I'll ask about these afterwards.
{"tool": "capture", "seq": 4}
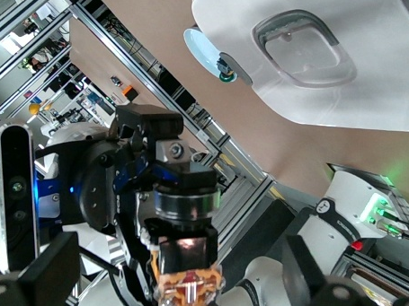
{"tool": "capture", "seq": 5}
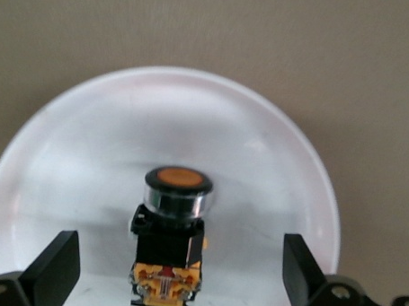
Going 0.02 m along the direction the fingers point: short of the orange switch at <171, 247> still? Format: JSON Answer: {"result": false}
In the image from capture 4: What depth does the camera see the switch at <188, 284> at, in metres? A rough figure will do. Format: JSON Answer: {"result_m": 0.19}
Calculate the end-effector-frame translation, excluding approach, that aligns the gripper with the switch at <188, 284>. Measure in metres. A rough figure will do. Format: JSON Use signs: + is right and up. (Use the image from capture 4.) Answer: {"right_m": 0.00, "up_m": -0.04}
